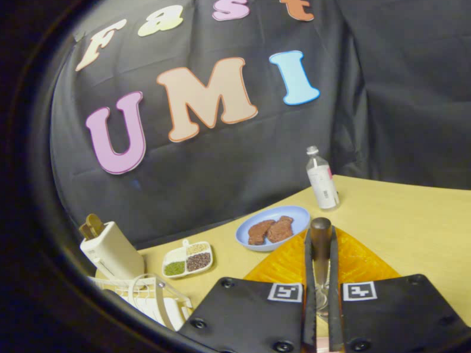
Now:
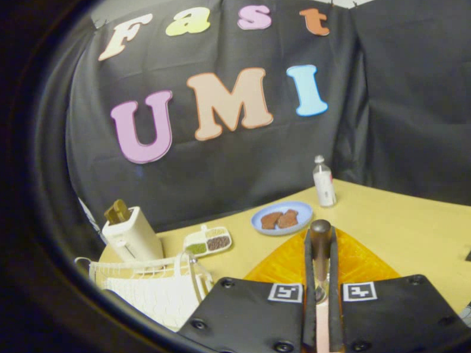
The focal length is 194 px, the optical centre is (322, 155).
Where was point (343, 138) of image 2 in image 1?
[340, 127]
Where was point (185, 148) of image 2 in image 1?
[163, 153]
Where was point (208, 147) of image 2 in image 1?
[189, 149]
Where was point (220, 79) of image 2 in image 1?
[194, 73]
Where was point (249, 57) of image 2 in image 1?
[226, 47]
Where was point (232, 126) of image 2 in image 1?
[210, 123]
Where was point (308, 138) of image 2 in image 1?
[300, 130]
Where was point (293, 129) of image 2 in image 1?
[281, 121]
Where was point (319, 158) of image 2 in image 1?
[312, 150]
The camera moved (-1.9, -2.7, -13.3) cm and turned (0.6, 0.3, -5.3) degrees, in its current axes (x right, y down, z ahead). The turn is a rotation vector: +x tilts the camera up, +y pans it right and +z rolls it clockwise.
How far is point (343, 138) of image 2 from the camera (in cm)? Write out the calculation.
Same point in image 1: (340, 127)
Lens distortion: too large to triangulate
Depth by eye ≈ 113.5 cm
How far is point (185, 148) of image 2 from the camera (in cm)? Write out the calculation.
Same point in image 1: (163, 153)
Lens distortion: too large to triangulate
Depth by eye ≈ 66.9 cm
